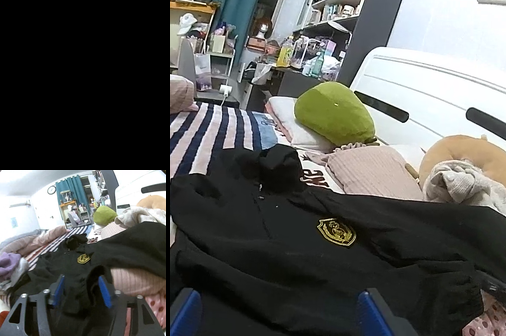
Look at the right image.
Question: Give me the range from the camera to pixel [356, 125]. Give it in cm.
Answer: Pixel [356, 125] sits about 100.4 centimetres away.

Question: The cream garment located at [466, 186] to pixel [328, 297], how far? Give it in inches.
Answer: Around 16.1 inches, point to point.

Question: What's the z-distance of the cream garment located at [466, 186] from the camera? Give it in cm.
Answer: Somewhere near 55.5 centimetres.

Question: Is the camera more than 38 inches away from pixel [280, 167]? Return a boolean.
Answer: False

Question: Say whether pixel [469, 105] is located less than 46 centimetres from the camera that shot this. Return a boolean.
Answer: False

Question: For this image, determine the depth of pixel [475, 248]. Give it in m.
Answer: Looks like 0.485 metres.

